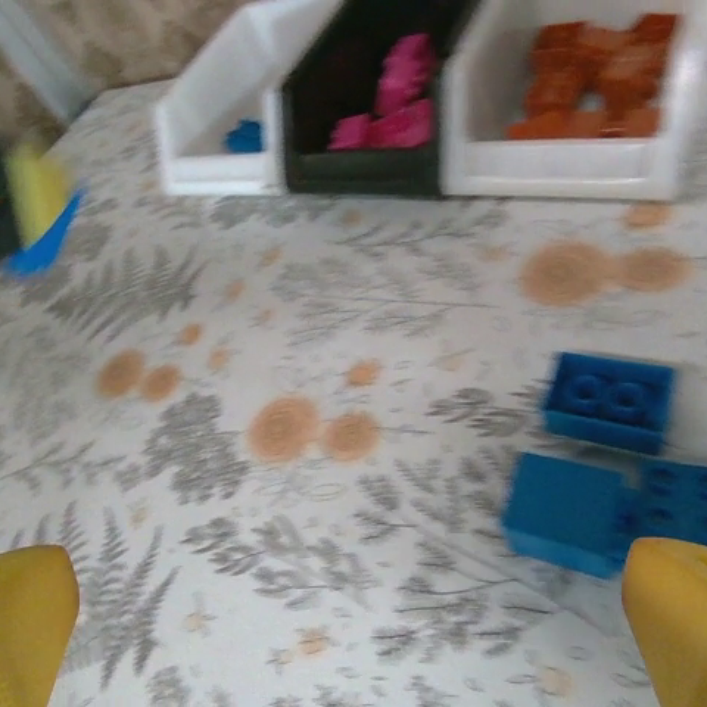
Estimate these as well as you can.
Teleop check — nudging the hand 70 centimetres forward, would it still be short of the small orange-brown plastic brick at <556, 92>?
[A] No
[B] Yes
[A]
What is the distance that the fingertips are from the black container at <330, 87>?
[A] 90.1 centimetres
[B] 59.0 centimetres
[C] 25.3 centimetres
[D] 38.6 centimetres
[D]
In the gripper's own coordinates, how far up or down is the small orange-brown plastic brick at <556, 92> from its approach axis?
[A] up 6.9 centimetres
[B] down 6.9 centimetres
[A]
Operator check: the small orange-brown plastic brick at <556, 92> left or right of TCP?
[A] left
[B] right
[B]
